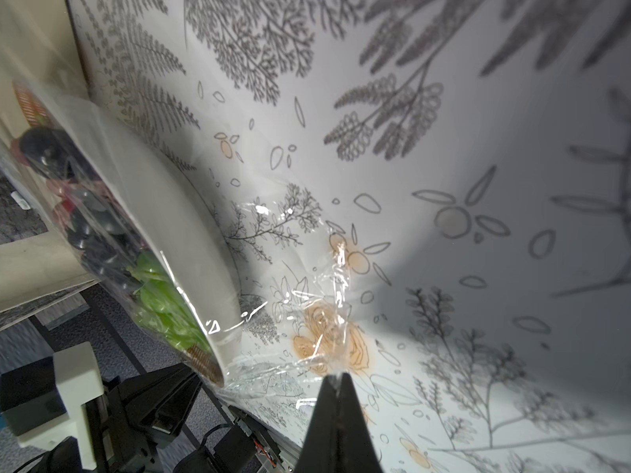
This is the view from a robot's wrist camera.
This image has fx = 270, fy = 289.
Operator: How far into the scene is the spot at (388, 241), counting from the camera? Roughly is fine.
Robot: 8 centimetres
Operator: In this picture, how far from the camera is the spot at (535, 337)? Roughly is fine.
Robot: 6 centimetres
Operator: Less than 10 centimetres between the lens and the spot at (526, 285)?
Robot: yes
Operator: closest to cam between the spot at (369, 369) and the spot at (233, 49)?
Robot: the spot at (233, 49)
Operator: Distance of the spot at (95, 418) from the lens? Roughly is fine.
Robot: 22 centimetres
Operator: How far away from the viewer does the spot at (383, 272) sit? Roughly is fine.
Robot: 9 centimetres
